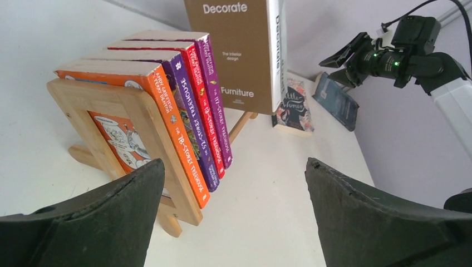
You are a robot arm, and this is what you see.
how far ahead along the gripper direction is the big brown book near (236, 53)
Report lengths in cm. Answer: Estimated 29.8 cm.
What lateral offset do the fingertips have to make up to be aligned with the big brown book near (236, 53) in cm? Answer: It's 0.2 cm right.
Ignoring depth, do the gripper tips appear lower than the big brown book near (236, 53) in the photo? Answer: Yes.
